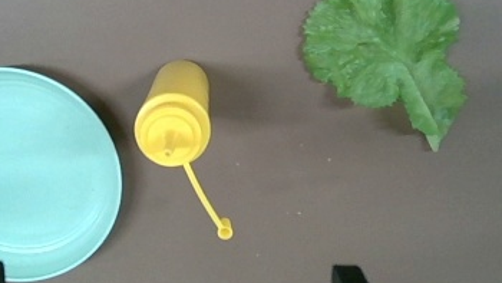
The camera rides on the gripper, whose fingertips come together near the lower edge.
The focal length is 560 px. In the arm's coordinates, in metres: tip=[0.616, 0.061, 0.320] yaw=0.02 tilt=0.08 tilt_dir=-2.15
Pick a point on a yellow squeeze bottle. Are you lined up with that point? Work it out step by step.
Yellow squeeze bottle: at (172, 119)
Where the gripper would land: (202, 117)
Gap right in the image ≈ -0.017 m
Gap up in the image ≈ 0.003 m
Image right, in the arm's axes = (cos(yaw), sin(yaw)) = (cos(0.02), sin(0.02)) = (1.000, 0.020)
Image up, in the arm's axes = (-sin(yaw), cos(yaw)) = (-0.020, 1.000)
Move = gap right × image right + gap up × image up = -0.017 × (1.000, 0.020) + 0.003 × (-0.020, 1.000) = (-0.017, 0.003) m
Target = tip + move = (0.616, 0.061) + (-0.017, 0.003) = (0.599, 0.064) m
Length of the move = √((-0.017)² + 0.003²) = 0.017 m
Lined up (within 0.02 m)? 0.017 < 0.02, so yes
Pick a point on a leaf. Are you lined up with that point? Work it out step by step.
Leaf: at (380, 30)
Where the gripper would land: (202, 117)
Gap right in the image ≈ 0.142 m
Gap up in the image ≈ 0.041 m
Image right, in the arm's axes = (cos(yaw), sin(yaw)) = (cos(0.02), sin(0.02)) = (1.000, 0.020)
Image up, in the arm's axes = (-sin(yaw), cos(yaw)) = (-0.020, 1.000)
Move = gap right × image right + gap up × image up = 0.142 × (1.000, 0.020) + 0.041 × (-0.020, 1.000) = (0.141, 0.044) m
Target = tip + move = (0.616, 0.061) + (0.141, 0.044) = (0.757, 0.105) m
Length of the move = √(0.141² + 0.044²) = 0.148 m
Lined up (within 0.02 m)? 0.148 ≥ 0.02, so no
